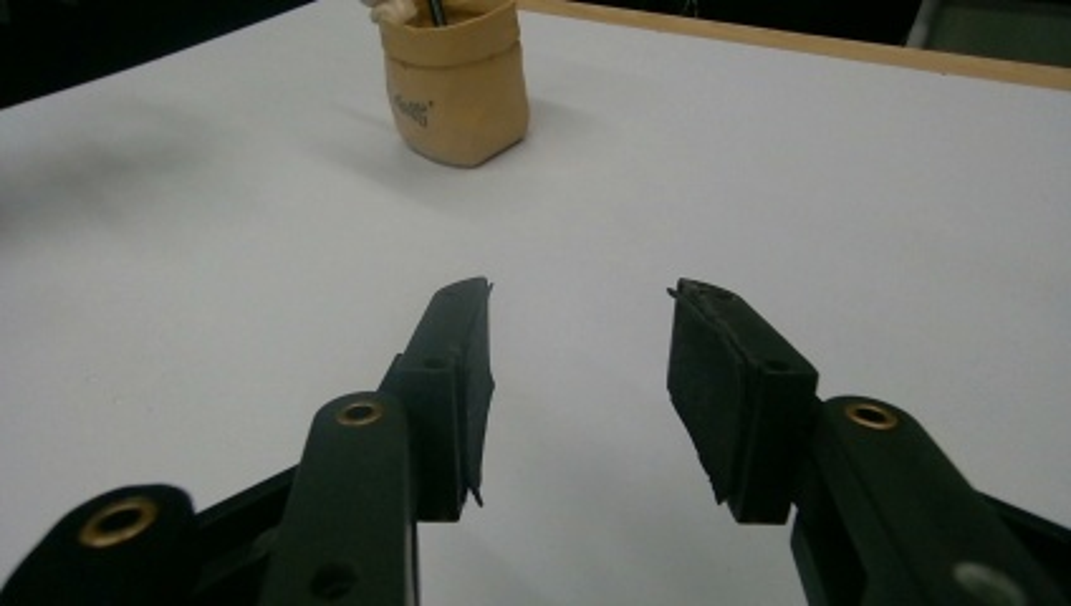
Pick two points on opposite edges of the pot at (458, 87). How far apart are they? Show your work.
Physical size ≈ 7.5 cm
Opposite edges: (388, 90), (523, 74)
Size in the image = √((523 - 388)² + (90 - 74)²) = 136 px
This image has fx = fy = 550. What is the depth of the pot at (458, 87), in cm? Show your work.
Distance from the camera = focal length · physical size / size in the image = 550 · 7.5 / 136 = 30.3 cm
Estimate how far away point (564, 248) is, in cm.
25.2
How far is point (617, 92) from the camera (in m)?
0.367
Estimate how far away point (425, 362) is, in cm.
7.6
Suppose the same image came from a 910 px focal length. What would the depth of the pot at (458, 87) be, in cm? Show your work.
Distance from the camera = focal length · physical size / size in the image = 910 · 7.5 / 136 = 50.2 cm
